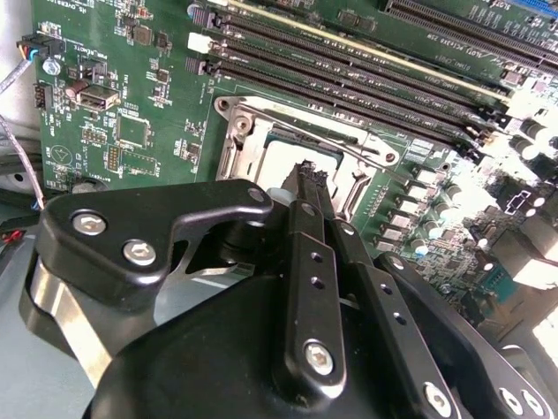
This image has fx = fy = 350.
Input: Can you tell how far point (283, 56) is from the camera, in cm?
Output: roughly 16.5 cm
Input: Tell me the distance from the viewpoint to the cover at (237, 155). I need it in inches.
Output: roughly 7.5 in
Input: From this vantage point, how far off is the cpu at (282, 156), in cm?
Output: roughly 18.6 cm
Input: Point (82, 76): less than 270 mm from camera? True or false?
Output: true
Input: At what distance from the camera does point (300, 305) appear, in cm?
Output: roughly 7.4 cm
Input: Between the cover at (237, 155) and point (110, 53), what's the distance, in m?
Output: roughly 0.079 m
